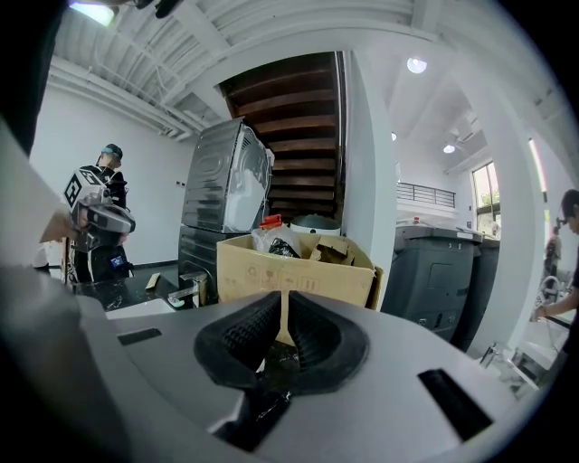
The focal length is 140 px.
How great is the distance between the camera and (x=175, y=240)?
2.248 meters

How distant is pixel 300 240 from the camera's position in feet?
2.851

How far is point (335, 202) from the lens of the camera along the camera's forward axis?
2113 mm

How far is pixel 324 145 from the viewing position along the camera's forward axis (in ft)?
4.769

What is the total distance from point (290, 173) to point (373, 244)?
1.772 metres

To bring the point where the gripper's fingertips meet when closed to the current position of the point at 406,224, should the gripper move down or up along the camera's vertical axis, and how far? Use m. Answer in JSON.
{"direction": "up", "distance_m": 0.068}

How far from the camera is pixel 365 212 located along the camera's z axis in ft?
2.072

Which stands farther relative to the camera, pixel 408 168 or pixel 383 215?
pixel 408 168

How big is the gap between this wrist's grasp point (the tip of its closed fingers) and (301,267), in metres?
0.265

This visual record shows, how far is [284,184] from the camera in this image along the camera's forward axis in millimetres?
2093

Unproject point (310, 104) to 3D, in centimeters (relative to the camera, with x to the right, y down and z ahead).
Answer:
(24.3, -128.5, 112.5)

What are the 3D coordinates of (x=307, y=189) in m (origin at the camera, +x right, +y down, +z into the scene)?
(0.321, -0.624, 2.170)

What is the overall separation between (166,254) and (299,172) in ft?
9.219

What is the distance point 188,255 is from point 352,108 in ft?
6.751

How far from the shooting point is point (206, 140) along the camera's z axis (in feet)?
2.945

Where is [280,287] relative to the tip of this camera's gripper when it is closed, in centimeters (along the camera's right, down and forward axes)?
(-1.3, 12.4, 27.9)

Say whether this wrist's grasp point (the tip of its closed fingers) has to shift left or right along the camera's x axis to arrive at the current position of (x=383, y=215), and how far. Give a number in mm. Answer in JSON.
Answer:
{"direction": "right", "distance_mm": 396}

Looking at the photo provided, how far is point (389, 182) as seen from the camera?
1.572 ft

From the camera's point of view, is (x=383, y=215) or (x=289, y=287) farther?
(x=383, y=215)

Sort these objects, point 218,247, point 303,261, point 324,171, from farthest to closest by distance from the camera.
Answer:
point 324,171, point 218,247, point 303,261

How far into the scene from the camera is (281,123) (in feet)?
4.586

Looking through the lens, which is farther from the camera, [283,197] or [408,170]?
[408,170]

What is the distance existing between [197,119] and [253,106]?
2.966 feet

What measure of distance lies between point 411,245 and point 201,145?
157.5cm

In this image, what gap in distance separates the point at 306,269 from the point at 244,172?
84.7 cm

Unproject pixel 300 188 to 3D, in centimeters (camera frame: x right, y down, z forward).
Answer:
(21.7, -63.7, 216.8)

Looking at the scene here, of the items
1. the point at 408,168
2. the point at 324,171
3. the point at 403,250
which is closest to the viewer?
the point at 403,250
